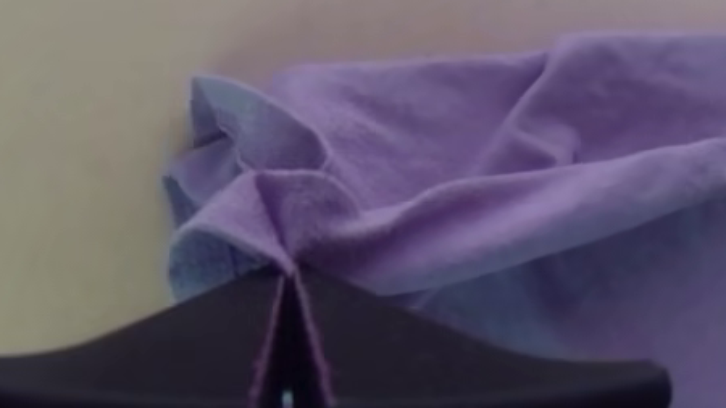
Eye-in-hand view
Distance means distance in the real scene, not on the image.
- spatial distance pixel [257, 8] to pixel [378, 23]: 5.6 centimeters
- camera-to-pixel [52, 171] distance: 19.1 centimeters
- pixel [52, 171] / pixel [100, 229] distance: 3.1 centimeters
- pixel [646, 141] observed depth: 24.8 centimeters
